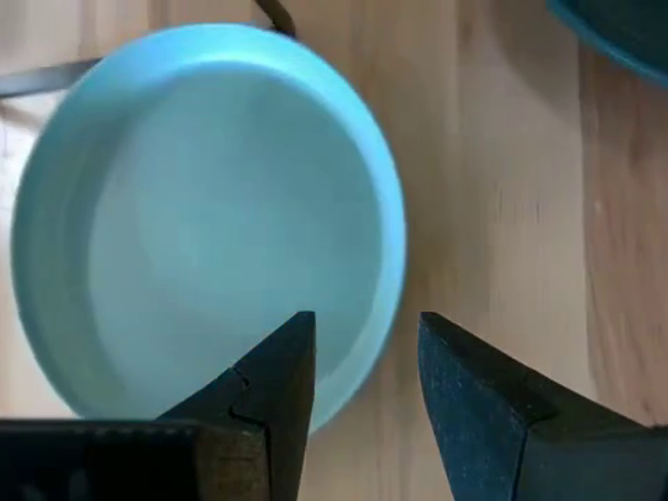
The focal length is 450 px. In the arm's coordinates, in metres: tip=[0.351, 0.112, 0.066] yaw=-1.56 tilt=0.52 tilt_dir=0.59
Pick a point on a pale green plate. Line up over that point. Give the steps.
Pale green plate: pixel (210, 221)
Spot straight below the gripper: (415, 315)
Error right in the picture ≈ -0.094 m
Error up in the picture ≈ 0.042 m
Picture right, in the arm's axes = (cos(yaw), sin(yaw)) = (cos(-1.56), sin(-1.56)) = (0.011, -1.000)
Picture up, in the arm's axes = (-sin(yaw), cos(yaw)) = (1.000, 0.011)
Move = error right * picture right + error up * picture up = -0.094 * (0.011, -1.000) + 0.042 * (1.000, 0.011) = (0.041, 0.094) m
Target = tip + move = (0.351, 0.112) + (0.041, 0.094) = (0.392, 0.206) m
Distance to move = sqrt(0.041^2 + 0.094^2) = 0.103 m
Lined up before moving (within 0.02 m)? 0.103 >= 0.02, so no
